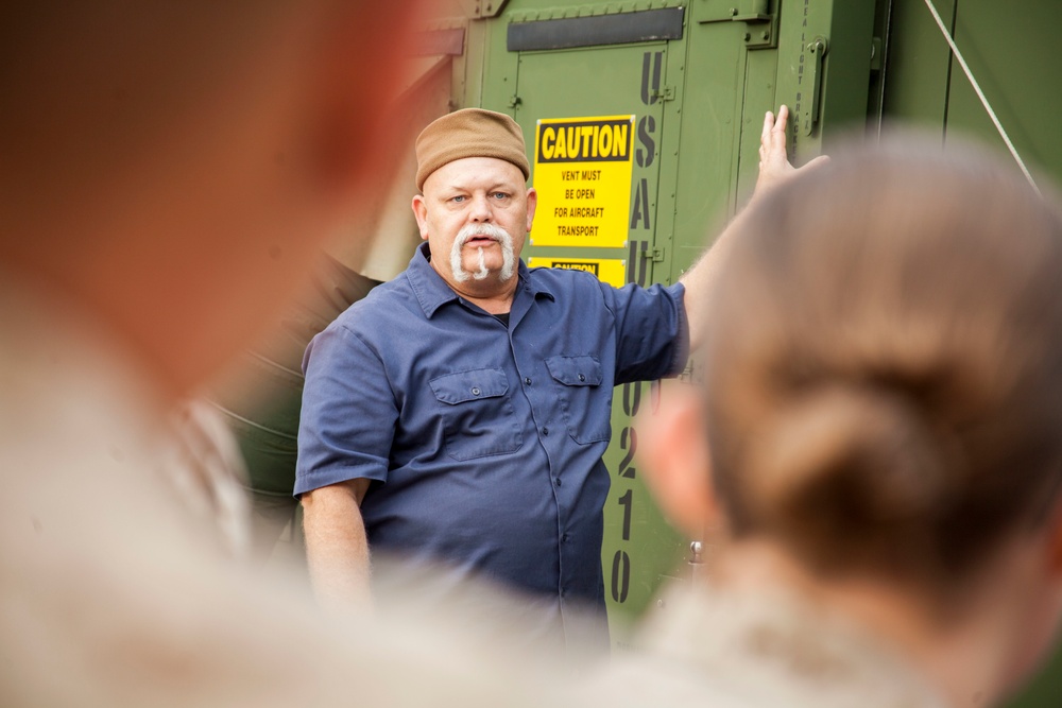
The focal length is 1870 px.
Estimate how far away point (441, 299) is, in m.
3.182
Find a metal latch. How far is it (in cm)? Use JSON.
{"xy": [816, 79], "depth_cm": 390.9}
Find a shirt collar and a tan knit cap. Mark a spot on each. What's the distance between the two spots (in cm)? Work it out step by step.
Shirt collar: pixel (443, 291), depth ≈ 320.3 cm
Tan knit cap: pixel (469, 141), depth ≈ 332.5 cm
Gap in the image plane ≈ 27.4 cm
Depth gap = 332.5 - 320.3 = 12.2 cm
Straight-line distance = √(gap in the image plane² + depth gap²) = √(27.4² + 12.2²) = 30.0 cm
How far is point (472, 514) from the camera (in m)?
3.040
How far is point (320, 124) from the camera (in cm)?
140.3
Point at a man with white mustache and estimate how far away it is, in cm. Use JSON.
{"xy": [482, 393], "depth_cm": 309.7}
